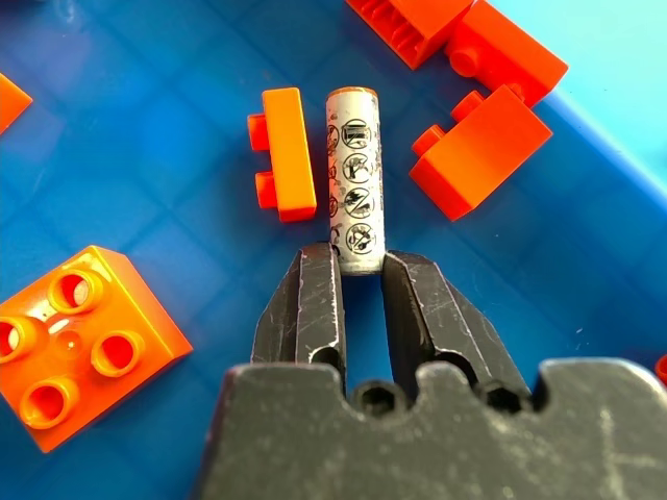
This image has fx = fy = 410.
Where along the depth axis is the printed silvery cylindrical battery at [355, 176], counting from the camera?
104 millimeters.
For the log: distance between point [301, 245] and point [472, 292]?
51 millimeters.
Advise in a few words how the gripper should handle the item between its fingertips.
Grip gently; don't crush or puncture it.
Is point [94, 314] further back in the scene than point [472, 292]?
No.
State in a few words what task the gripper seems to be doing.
Picking a battery out from among toy bricks.
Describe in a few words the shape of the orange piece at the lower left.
Blocky, with round hollow studs on top.
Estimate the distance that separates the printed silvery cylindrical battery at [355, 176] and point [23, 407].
89 millimeters.
